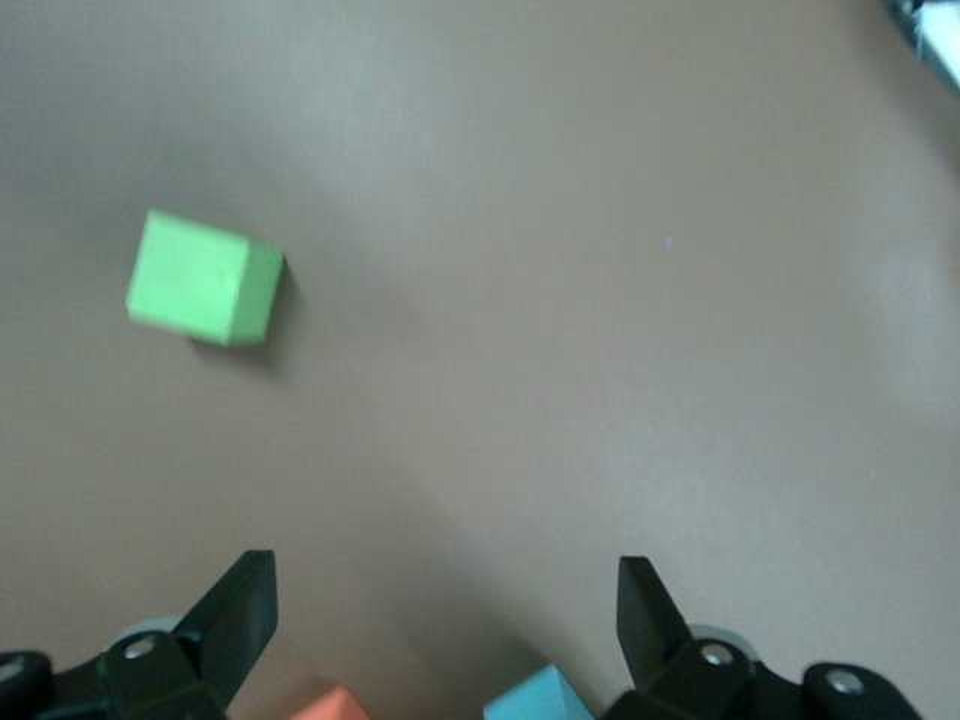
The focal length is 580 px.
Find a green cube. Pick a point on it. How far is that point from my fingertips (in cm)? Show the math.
Where the fingertips would meet: at (448, 586), depth ≈ 16.4 cm
Green cube: at (204, 281), depth ≈ 33.7 cm
Forward = object depth - fingertip depth = 33.7 - 16.4 = 17.3 cm
Right of the fingertips ≈ -15.3 cm
Down from the fingertips ≈ -11.2 cm
Distance = √(forward² + right² + down²) = √(17.3² + (-15.3)² + (-11.2)²) = 25.7 cm
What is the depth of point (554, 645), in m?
0.412
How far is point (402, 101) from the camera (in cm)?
38.8
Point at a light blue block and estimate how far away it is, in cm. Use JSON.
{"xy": [545, 696], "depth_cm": 38.9}
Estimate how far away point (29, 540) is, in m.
0.400
